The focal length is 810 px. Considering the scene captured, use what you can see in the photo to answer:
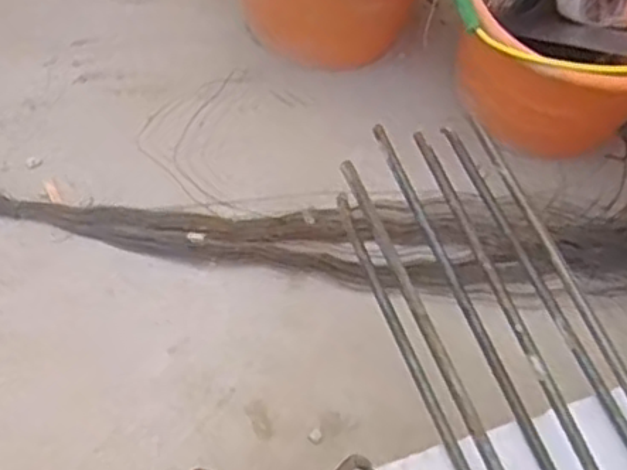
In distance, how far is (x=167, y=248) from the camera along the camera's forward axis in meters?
0.904

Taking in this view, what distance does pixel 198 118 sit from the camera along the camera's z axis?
39.36 inches

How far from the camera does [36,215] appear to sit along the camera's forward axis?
924 mm

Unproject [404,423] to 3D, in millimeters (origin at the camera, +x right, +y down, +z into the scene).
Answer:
(93, 195, 832)

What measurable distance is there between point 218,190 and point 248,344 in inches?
7.60

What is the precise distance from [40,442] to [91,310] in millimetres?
145

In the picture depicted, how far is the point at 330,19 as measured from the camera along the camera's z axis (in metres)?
1.006

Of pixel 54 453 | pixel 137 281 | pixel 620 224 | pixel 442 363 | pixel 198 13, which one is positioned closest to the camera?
pixel 442 363

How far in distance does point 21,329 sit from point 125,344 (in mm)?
112

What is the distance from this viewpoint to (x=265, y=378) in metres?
0.851

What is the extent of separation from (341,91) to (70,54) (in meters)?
0.356

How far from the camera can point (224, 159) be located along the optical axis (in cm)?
96.8

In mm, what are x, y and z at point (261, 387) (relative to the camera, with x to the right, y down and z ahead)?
(-55, 160, 847)

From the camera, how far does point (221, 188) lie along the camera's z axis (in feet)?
3.105

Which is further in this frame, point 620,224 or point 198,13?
point 198,13

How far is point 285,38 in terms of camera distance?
101.9cm

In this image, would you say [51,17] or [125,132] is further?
[51,17]

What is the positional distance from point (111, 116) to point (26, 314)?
0.270m

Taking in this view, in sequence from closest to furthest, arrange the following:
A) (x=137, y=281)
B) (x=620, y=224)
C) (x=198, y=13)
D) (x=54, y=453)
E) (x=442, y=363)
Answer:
(x=442, y=363) → (x=54, y=453) → (x=137, y=281) → (x=620, y=224) → (x=198, y=13)

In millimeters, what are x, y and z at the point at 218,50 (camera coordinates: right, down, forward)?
(-127, -246, 1071)

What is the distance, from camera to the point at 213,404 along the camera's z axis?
0.836 meters

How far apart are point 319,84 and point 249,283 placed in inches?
11.47
